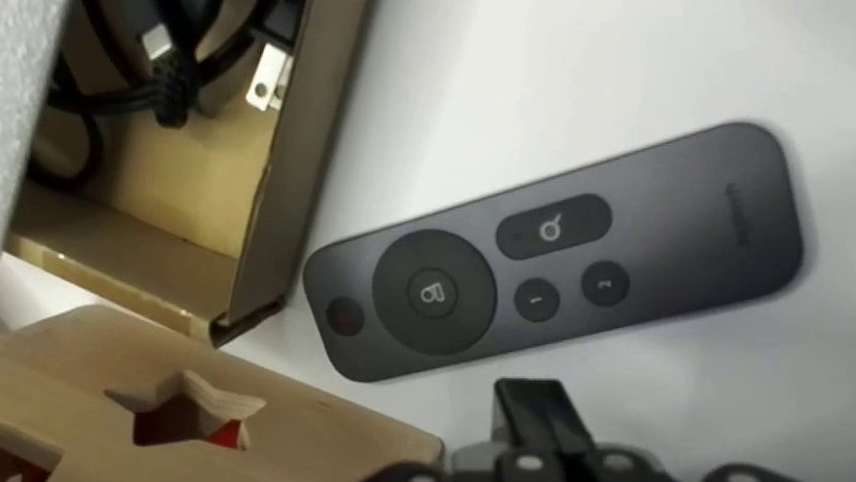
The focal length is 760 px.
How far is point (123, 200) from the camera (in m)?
0.265
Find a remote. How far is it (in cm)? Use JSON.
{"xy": [651, 235], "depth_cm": 21.1}
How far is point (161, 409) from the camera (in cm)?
24.3
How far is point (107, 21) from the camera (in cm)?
24.5
